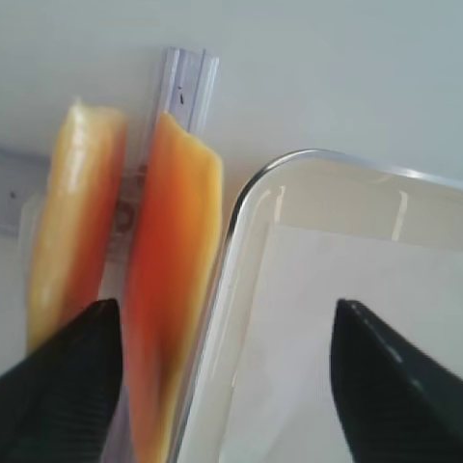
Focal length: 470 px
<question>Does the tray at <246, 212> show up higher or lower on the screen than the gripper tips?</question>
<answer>In the image, the tray at <246, 212> appears higher than the gripper tips.</answer>
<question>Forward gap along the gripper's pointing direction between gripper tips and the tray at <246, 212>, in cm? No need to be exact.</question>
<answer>That'd be 8 centimeters.</answer>
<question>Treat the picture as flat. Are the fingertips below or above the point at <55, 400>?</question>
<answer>In the picture, the fingertips are above the point at <55, 400>.</answer>
